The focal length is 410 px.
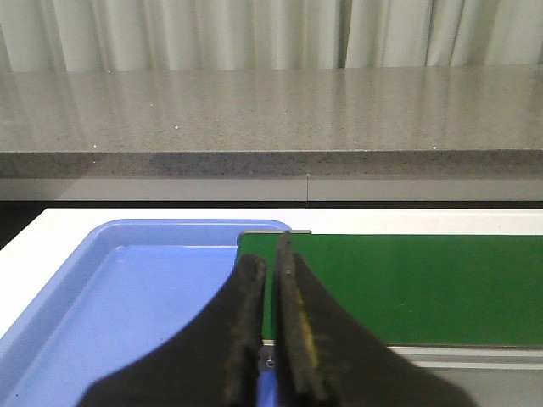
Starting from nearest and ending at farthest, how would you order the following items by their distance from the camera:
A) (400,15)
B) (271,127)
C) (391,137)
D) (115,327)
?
(115,327) < (391,137) < (271,127) < (400,15)

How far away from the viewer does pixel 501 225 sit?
569 mm

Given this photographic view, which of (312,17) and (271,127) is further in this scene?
(312,17)

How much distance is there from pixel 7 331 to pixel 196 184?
0.310 m

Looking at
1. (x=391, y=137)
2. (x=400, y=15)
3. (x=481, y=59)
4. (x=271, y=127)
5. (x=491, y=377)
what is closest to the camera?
(x=491, y=377)

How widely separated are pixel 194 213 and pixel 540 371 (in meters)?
0.459

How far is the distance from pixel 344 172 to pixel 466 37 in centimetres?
71.9

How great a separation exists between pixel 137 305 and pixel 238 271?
0.385 metres

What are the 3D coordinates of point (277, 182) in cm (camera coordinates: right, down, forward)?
(0.8, -0.3, 62.1)

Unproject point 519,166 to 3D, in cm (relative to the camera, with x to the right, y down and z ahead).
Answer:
(34.6, -2.5, 58.7)

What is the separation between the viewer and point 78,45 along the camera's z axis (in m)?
1.128

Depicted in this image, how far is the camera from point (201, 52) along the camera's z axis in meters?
1.171

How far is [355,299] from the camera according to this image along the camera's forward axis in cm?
35.4

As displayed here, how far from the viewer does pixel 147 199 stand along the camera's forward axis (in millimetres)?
646

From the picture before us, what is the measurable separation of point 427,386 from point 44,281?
52.2cm

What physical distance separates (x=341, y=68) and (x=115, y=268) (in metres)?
0.856

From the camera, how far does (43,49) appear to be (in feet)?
3.827

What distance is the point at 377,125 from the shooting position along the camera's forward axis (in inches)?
27.45

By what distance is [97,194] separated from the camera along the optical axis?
64.5 centimetres

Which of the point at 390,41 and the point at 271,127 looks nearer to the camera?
the point at 271,127

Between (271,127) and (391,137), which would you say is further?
(271,127)

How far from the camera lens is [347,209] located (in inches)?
24.83

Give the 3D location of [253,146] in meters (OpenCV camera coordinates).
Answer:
(-0.028, -0.057, 0.618)
